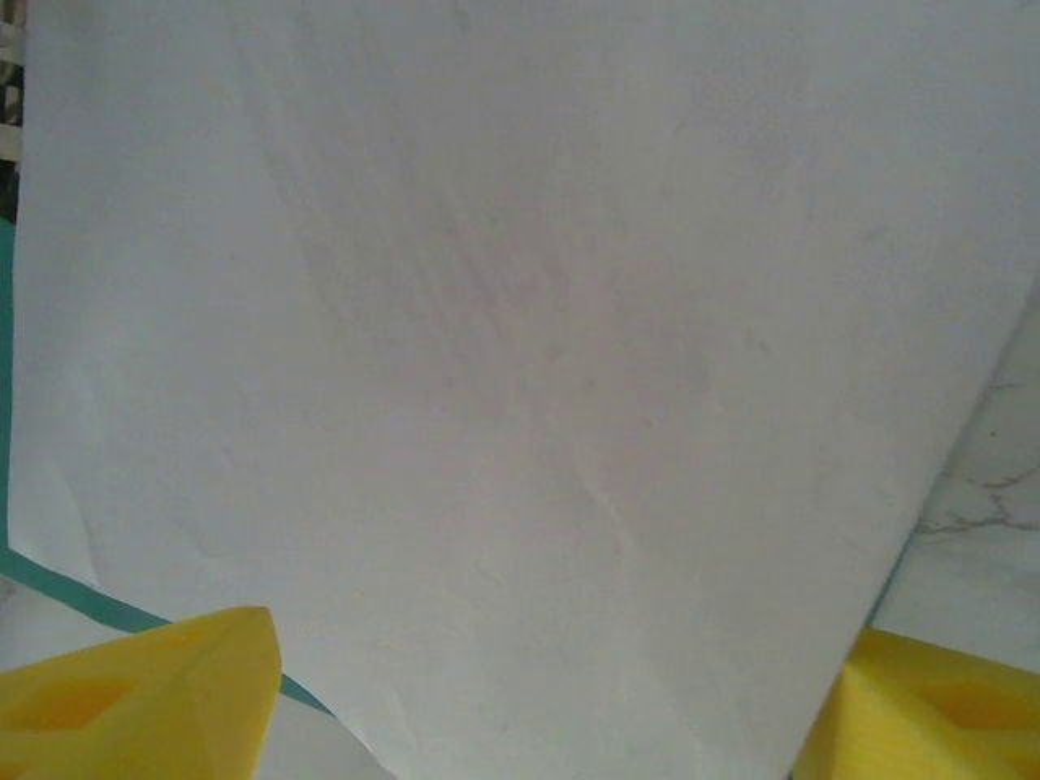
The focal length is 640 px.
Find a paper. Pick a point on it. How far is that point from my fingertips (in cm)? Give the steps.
Where the fingertips would meet: at (523, 642), depth ~ 9.3 cm
Paper: at (537, 358), depth ~ 13.7 cm
Ahead = object depth - fingertip depth = 13.7 - 9.3 = 4.4 cm
Right of the fingertips ~ 0.3 cm
Down from the fingertips ~ -4.4 cm
Total distance = sqrt(ahead**2 + right**2 + down**2) = sqrt(4.4**2 + 0.3**2 + (-4.4)**2) = 6.2 cm
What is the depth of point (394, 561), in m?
0.157
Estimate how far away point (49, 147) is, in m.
0.157
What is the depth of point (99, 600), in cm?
18.8
